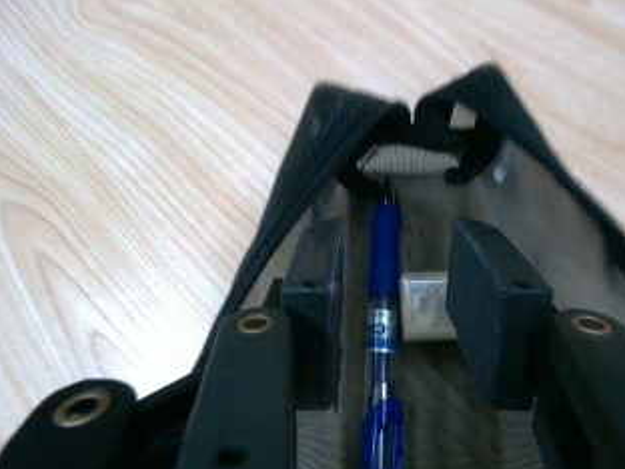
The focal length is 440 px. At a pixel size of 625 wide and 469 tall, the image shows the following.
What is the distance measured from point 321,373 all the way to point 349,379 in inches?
3.45

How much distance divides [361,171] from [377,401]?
92 millimetres

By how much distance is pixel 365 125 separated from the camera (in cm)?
12.5

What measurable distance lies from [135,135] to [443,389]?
188mm

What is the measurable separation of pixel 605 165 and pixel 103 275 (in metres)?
0.22

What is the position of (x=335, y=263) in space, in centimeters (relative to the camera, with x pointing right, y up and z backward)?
(0.5, -0.6, -8.6)

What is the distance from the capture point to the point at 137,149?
0.735 feet

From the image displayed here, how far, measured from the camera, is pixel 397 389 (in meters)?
0.15

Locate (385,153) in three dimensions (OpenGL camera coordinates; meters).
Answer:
(0.031, 0.034, -0.181)

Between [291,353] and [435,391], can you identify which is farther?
[435,391]

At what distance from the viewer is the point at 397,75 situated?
0.706 feet

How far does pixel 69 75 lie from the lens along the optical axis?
255mm

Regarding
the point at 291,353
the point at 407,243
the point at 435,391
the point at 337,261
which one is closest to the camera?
the point at 291,353

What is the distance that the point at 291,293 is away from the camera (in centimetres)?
7.7

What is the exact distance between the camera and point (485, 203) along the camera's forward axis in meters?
0.18

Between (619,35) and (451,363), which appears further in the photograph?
(619,35)

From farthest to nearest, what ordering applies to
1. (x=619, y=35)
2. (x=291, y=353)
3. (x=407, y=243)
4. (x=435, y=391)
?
(x=619, y=35), (x=407, y=243), (x=435, y=391), (x=291, y=353)

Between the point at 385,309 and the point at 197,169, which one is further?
the point at 197,169

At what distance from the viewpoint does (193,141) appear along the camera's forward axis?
22.0 cm

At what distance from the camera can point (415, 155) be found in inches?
7.05

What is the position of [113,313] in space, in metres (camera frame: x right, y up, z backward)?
(-0.082, -0.033, -0.190)

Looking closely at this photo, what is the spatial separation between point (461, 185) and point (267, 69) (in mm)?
120
